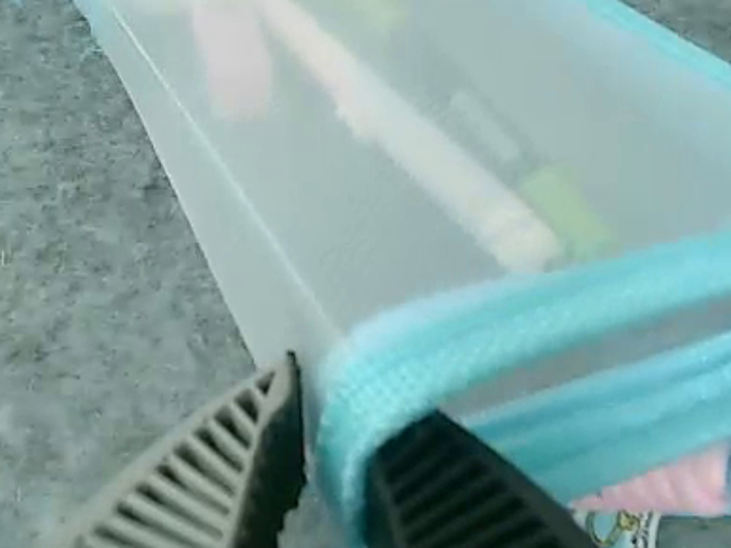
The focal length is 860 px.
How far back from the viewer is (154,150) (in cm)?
20.5

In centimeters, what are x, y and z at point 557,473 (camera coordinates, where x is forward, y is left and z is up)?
(13.1, -2.9, -3.0)

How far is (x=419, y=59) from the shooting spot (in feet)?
0.69

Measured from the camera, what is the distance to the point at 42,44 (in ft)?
0.71

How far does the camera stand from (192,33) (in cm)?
20.5

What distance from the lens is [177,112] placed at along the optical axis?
7.45 inches

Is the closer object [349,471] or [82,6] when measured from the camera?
[349,471]

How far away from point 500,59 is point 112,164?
0.10 m

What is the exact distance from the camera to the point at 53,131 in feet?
0.67

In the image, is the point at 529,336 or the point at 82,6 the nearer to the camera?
the point at 529,336

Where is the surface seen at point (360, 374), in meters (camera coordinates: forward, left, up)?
(0.109, 0.001, -0.013)

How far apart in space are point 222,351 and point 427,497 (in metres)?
0.10

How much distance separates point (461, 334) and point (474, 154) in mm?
86

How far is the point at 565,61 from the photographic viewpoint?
0.21 meters

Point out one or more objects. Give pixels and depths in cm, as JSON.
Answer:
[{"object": "pink eraser", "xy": [661, 486], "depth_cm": 14.3}]

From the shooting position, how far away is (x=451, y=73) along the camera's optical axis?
8.17 inches

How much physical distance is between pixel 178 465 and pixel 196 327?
0.285 ft

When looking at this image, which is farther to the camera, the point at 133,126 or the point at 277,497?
the point at 133,126
